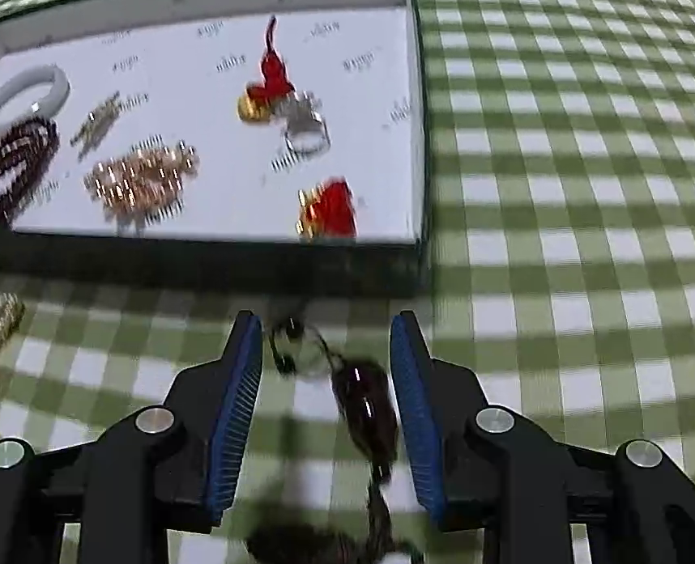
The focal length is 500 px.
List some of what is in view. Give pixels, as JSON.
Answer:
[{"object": "dark beaded strand", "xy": [368, 409]}]

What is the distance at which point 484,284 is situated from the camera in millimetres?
174

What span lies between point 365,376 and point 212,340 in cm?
5.8

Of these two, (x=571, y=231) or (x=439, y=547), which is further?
(x=571, y=231)

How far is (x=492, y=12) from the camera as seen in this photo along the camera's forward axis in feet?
0.883

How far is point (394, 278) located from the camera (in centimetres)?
16.0

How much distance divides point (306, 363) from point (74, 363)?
89mm

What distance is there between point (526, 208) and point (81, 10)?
1.050ft

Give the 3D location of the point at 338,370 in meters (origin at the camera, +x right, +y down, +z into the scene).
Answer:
(-0.003, 0.028, 0.154)

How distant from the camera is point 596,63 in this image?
0.237 m

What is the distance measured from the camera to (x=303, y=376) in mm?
162

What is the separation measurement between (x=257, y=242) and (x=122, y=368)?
0.239ft

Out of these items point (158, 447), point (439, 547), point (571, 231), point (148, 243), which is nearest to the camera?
point (158, 447)

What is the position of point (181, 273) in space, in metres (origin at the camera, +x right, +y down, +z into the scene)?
(-0.058, -0.002, 0.170)

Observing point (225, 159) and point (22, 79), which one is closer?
point (225, 159)

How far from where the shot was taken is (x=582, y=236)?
18.0 cm

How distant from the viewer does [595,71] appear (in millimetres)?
233

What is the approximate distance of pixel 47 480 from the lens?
0.069 m
